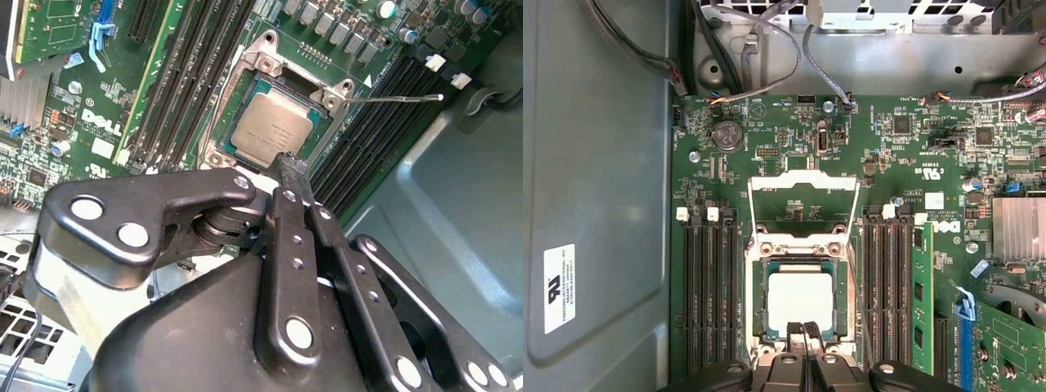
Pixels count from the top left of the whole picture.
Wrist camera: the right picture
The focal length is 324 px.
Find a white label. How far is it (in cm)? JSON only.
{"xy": [560, 287], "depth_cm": 11.9}
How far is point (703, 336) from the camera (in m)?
0.222
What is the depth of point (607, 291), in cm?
15.1
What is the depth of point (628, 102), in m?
0.172
